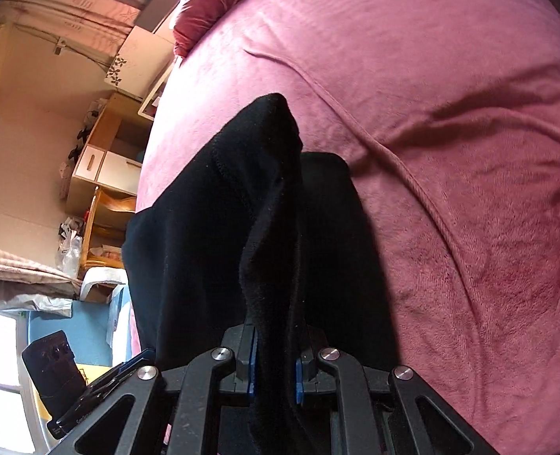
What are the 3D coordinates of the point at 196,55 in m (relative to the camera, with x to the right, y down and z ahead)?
(-0.258, -0.552, 0.588)

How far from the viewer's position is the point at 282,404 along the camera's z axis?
80 mm

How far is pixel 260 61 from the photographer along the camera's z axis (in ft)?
0.83

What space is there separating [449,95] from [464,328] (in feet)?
0.42

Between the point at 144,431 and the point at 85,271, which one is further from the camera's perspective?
the point at 85,271

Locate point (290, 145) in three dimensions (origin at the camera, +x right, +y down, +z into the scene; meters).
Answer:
(0.005, -0.036, 0.102)

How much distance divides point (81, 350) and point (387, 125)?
1552 mm

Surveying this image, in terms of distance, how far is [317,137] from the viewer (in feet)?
0.53

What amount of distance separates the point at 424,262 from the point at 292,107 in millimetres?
155

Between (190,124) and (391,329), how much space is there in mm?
389

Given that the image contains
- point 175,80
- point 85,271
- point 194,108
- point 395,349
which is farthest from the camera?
point 85,271

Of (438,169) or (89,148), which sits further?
(89,148)

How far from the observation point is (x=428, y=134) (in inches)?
4.38

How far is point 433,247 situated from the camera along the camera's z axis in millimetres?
101

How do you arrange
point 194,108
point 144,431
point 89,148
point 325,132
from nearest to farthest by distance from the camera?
point 144,431
point 325,132
point 194,108
point 89,148

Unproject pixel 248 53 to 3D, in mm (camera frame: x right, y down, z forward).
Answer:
(-44, -261, 291)

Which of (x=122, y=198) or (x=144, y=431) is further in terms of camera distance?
(x=122, y=198)

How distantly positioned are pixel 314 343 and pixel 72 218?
6.339 feet

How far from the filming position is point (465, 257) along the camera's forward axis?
0.09 m

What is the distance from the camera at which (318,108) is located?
0.540ft

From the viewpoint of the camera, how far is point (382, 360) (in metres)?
0.10

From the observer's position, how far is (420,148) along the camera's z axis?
114 mm

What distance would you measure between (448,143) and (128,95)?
91.58 inches
